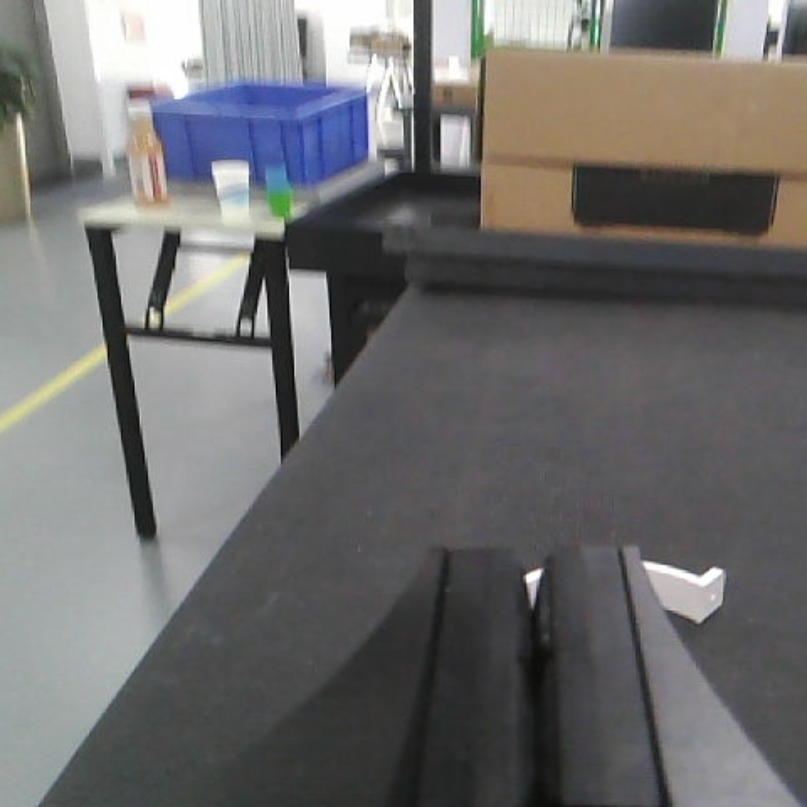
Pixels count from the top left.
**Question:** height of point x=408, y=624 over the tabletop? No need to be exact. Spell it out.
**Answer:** Twenty-six centimetres.

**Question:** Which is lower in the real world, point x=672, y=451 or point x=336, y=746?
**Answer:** Point x=672, y=451.

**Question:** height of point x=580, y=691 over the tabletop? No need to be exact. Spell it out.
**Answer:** Twenty-six centimetres.

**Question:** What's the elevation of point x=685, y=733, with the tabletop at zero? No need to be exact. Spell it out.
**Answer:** Twenty-six centimetres.

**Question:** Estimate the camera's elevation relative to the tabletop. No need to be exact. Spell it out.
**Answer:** Thirty-two centimetres.

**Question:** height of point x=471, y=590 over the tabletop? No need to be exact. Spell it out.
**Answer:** Twenty-six centimetres.

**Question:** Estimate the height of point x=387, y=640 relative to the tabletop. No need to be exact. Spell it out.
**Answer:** Twenty-six centimetres.

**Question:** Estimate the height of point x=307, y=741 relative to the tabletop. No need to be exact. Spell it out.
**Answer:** Twenty-six centimetres.

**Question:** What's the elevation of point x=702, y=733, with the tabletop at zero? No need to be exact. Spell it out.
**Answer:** Twenty-six centimetres.

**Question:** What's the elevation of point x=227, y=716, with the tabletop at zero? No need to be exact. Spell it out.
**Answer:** Zero centimetres.

